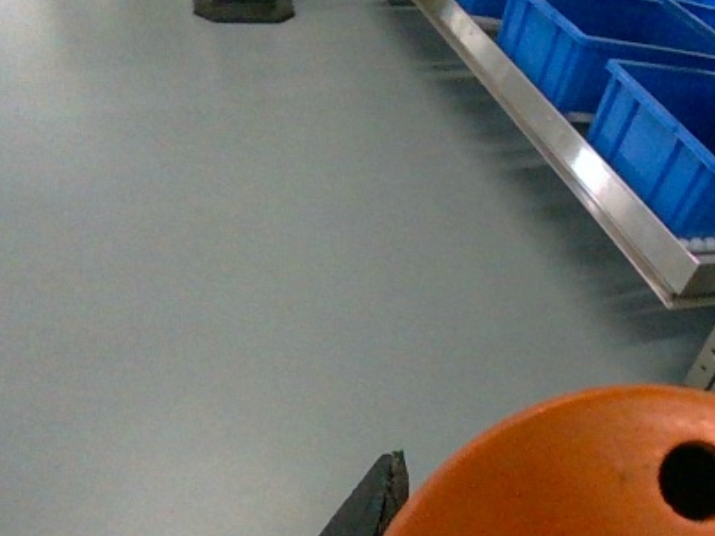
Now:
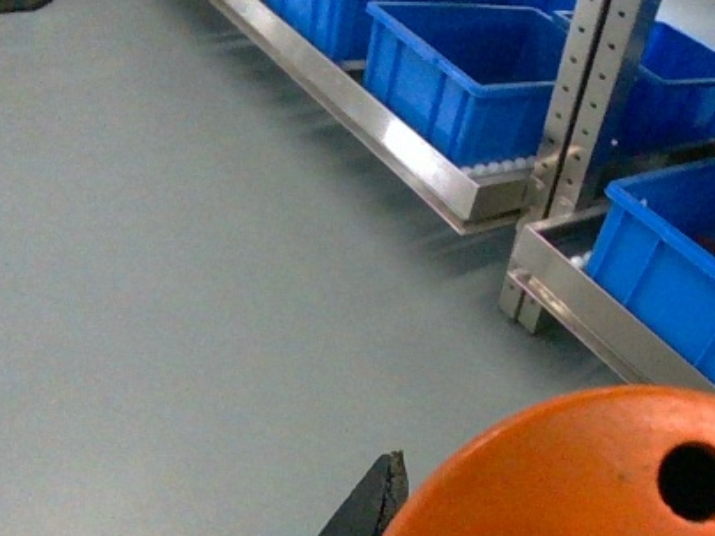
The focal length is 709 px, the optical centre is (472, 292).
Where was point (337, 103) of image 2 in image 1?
[554, 151]
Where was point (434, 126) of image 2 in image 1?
[658, 193]
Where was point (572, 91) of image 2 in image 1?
out of view
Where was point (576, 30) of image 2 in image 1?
out of view
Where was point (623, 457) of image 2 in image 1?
moved
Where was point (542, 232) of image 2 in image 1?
out of view
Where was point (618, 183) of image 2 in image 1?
out of view
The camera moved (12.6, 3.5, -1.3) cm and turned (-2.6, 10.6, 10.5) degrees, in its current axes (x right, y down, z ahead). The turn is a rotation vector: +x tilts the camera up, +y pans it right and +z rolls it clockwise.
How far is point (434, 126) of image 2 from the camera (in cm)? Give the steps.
Same point in image 1: (658, 193)
Lens distortion: small
Corrected for the turn = (658, 193) rotated by (2.6, -10.6, -10.5) degrees = (501, 143)
Shift in x = 501 - 434 = 67 px
Pixels from centre = 501 - 472 = 29 px
Depth = (focal length * move right - pixels from centre * move ahead) / shift = (709 * 12.6 - 29 * (-1.3)) / 67 = (8933.4 - (-37.7)) / 67 = 8971.1 / 67 = 133.9 cm
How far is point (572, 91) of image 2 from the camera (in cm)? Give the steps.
Same point in image 1: out of view, so can't triangulate
Depth: about 116.8 cm
